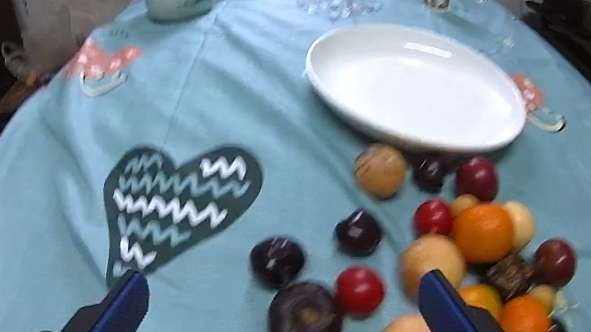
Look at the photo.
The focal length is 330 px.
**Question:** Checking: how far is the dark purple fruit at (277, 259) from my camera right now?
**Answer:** 205 millimetres

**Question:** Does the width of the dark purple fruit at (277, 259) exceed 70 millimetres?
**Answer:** nope

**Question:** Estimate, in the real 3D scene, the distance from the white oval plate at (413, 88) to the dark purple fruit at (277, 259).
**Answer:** 271 millimetres

